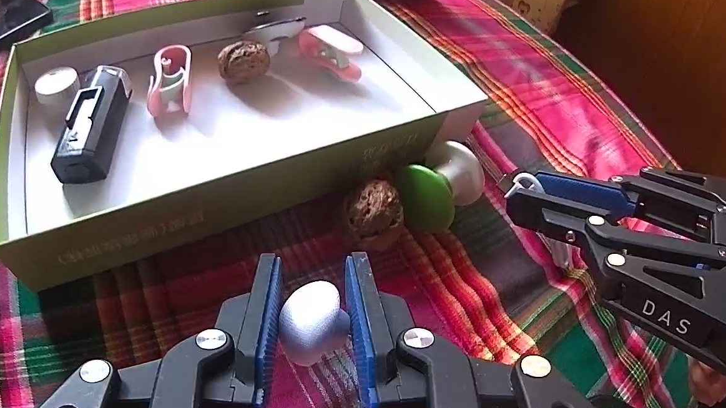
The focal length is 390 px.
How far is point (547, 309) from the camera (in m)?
0.152
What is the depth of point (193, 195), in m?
0.129
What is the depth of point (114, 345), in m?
0.118
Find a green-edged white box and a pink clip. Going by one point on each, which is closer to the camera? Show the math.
Green-edged white box: pixel (275, 141), depth: about 19.6 cm
Pink clip: pixel (324, 46), depth: about 23.0 cm
Comparison: 19.6 < 23.0
Closer: green-edged white box
